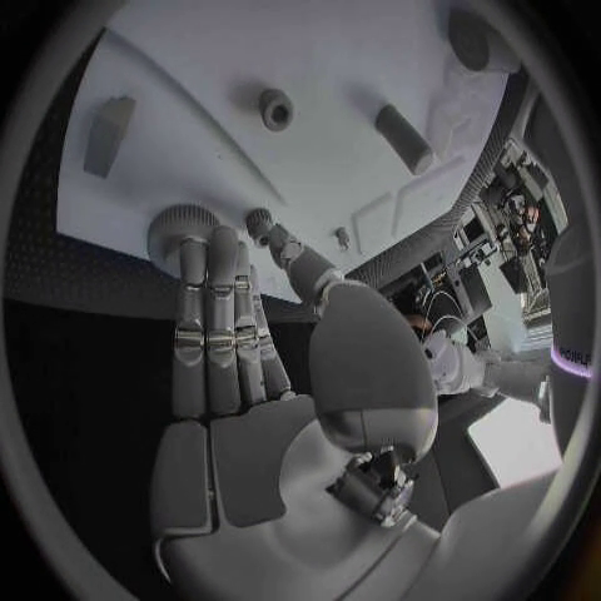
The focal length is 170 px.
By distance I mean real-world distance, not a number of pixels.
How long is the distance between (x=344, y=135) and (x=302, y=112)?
0.033 metres

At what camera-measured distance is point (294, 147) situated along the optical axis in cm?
8.1

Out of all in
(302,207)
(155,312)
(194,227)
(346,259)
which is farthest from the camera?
(346,259)

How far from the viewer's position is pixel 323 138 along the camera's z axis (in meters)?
0.081

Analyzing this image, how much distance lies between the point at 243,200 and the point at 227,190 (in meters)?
0.015

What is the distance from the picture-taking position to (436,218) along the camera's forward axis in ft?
0.838

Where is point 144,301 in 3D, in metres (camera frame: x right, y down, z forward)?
(-0.178, 0.001, 0.150)

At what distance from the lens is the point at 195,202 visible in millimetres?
93

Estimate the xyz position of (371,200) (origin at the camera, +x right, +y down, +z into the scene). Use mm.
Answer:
(82, -86, 161)

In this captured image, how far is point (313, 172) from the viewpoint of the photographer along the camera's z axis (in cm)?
10.3

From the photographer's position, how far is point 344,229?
18.9cm

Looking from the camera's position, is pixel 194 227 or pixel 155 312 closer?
pixel 194 227

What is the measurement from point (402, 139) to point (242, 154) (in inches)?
3.52

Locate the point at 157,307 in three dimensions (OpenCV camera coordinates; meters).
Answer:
(-0.179, 0.008, 0.173)

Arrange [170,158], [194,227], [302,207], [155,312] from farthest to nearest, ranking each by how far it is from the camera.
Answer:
[155,312] > [302,207] > [194,227] > [170,158]

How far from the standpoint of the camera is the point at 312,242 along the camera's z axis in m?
0.194

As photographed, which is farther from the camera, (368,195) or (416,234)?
(416,234)

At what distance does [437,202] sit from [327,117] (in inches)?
9.75

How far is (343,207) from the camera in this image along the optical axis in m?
0.157

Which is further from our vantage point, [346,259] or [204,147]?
[346,259]

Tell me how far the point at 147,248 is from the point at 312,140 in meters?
0.128

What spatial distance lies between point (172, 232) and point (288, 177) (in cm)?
8.2

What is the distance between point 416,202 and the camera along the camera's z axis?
0.178 m
